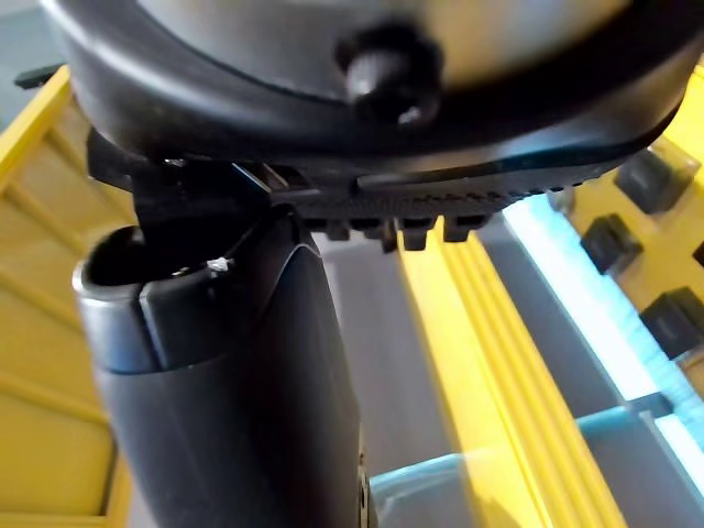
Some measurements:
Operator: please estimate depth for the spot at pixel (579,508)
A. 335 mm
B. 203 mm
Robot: B.
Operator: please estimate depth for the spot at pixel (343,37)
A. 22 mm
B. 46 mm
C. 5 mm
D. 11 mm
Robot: B.
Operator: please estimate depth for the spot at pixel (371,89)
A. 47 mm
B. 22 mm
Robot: A.
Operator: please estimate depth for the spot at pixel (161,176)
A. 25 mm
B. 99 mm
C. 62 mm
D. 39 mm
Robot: C.
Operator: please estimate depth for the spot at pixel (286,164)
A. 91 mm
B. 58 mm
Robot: B.
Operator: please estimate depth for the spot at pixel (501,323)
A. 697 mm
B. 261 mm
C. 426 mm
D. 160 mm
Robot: B.
